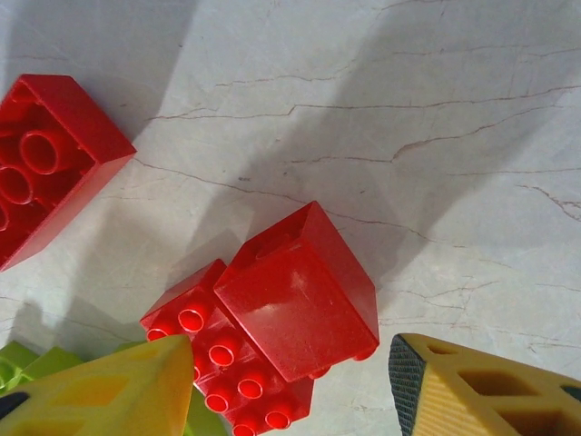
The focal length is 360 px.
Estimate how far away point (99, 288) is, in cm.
15.0
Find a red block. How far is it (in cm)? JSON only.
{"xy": [295, 286], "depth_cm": 9.5}
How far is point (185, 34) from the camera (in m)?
0.108
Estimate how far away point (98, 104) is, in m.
0.121
